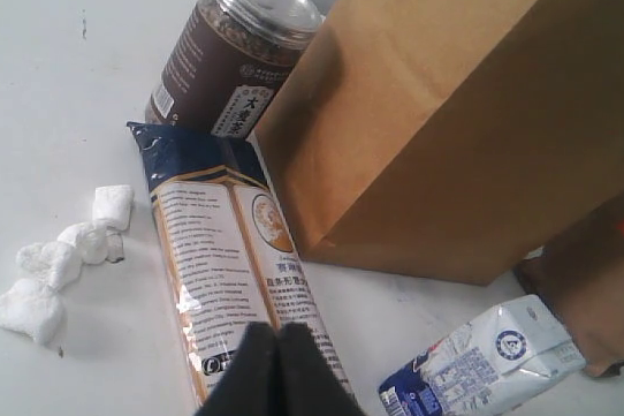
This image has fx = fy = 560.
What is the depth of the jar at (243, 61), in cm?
35.1
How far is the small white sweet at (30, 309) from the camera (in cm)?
23.6
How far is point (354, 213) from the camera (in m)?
0.351
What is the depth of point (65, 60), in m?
0.401
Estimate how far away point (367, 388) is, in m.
0.339
